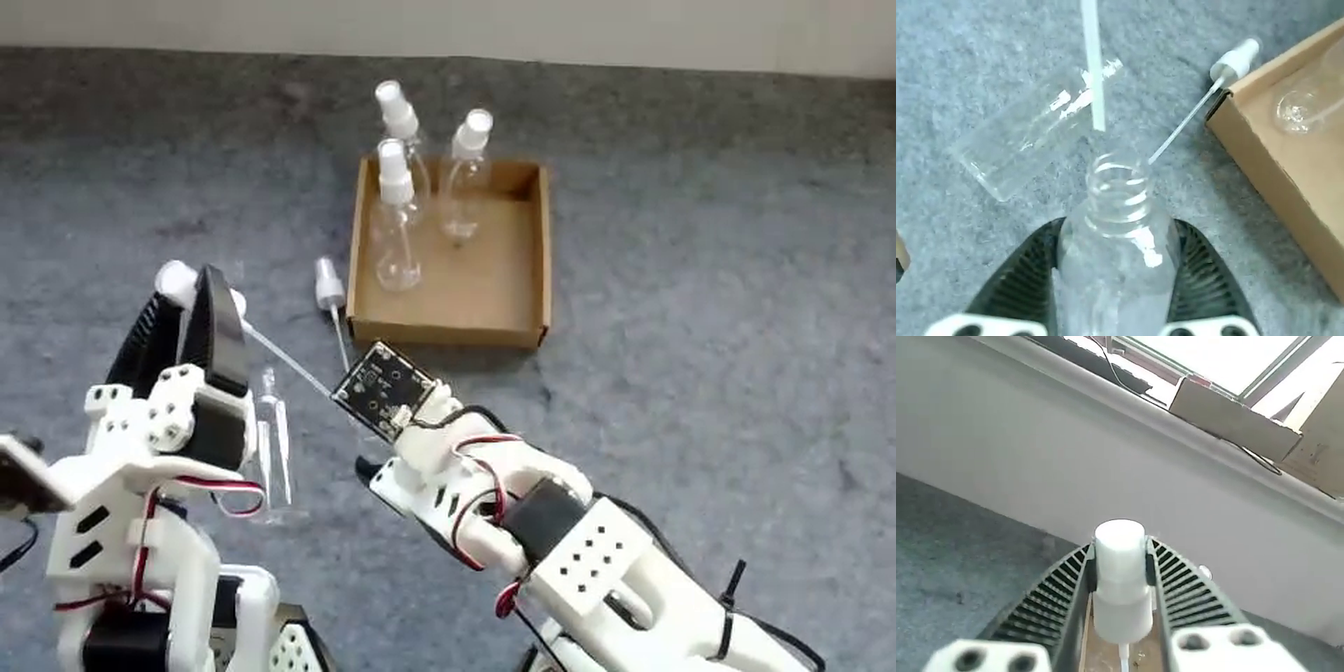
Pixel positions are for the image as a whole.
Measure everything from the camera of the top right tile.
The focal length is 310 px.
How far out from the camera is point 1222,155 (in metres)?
0.22

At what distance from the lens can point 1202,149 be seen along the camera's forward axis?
21.7 cm

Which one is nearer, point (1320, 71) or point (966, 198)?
point (966, 198)

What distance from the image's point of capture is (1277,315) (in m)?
0.19

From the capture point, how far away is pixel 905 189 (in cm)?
18.8

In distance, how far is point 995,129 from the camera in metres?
0.20

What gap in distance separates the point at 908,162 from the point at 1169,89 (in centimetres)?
17.5

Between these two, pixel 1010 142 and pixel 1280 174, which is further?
pixel 1010 142

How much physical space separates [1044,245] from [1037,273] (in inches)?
0.52

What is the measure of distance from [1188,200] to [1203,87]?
8.6 cm

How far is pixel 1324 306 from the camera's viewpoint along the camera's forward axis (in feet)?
0.64

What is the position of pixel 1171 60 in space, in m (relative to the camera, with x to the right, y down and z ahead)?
(0.032, -0.080, 0.235)

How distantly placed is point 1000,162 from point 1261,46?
212 millimetres

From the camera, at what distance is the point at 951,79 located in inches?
8.35

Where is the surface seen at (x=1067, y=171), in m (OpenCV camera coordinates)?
(-0.039, 0.002, 0.202)

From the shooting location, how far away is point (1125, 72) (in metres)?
0.23

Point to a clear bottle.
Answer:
(1120, 210)
